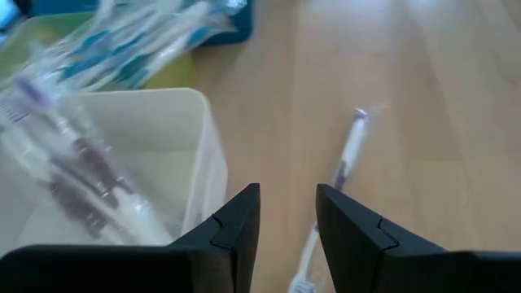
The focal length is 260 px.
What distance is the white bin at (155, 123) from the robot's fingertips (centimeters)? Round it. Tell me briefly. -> About 14 centimeters straight-line.
